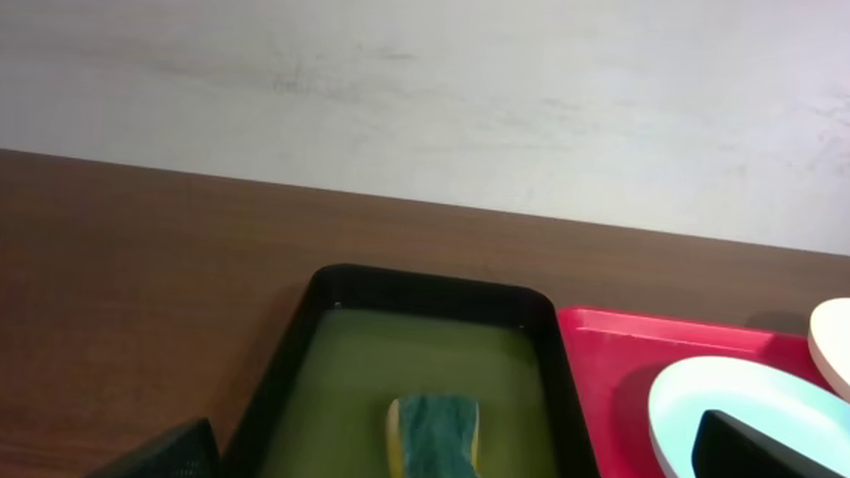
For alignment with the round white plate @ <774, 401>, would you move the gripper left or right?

right

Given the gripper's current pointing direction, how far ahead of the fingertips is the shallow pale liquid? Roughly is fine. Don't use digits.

twenty-two centimetres

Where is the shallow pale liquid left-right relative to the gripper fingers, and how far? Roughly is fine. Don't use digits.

left by six centimetres

